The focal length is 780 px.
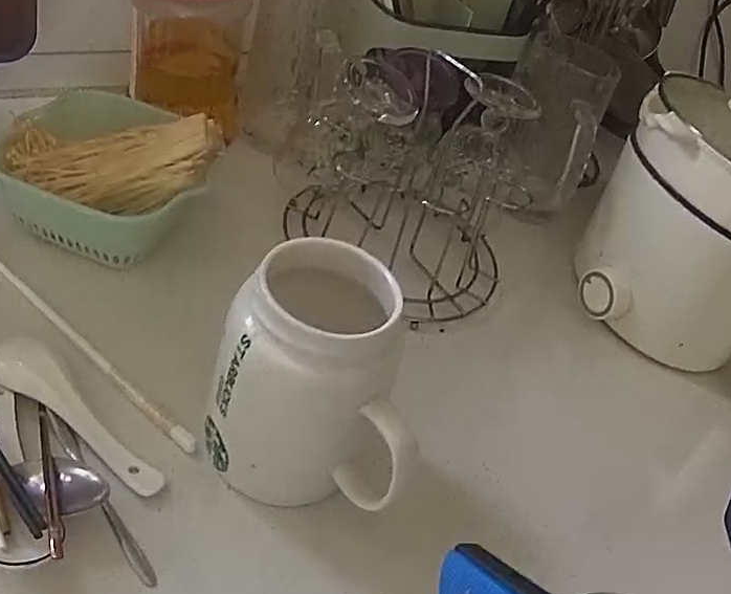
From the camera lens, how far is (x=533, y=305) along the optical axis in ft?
2.040

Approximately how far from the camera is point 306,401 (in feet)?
1.204

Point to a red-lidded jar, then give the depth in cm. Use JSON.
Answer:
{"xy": [190, 27], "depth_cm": 57.6}

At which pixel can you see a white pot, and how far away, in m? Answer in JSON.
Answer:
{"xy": [708, 237], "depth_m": 0.534}

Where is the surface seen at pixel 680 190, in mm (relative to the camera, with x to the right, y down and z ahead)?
(231, -80, 537)

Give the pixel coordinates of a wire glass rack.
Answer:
(415,205)

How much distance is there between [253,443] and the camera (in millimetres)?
392

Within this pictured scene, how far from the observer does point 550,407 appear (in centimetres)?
54.4

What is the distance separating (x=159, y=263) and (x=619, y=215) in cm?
35.3

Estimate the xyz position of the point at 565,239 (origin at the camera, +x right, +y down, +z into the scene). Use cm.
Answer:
(18.5, -5.5, 70.9)

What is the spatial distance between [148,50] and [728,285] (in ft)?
1.585

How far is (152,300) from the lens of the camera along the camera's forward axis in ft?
1.674

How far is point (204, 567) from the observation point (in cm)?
38.2

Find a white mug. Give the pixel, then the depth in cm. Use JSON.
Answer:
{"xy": [310, 383], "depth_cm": 35.9}

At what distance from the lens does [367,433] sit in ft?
1.281

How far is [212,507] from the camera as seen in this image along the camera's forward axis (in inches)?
16.09

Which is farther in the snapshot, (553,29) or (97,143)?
(553,29)

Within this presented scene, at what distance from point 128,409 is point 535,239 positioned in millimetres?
405

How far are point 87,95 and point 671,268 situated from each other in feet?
1.510

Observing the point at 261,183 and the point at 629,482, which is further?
the point at 261,183

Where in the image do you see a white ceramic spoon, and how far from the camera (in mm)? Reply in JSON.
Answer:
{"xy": [48, 394], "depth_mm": 415}

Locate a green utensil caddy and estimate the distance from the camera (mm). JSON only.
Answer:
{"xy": [446, 17], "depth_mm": 657}

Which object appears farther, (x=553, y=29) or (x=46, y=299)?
(x=553, y=29)
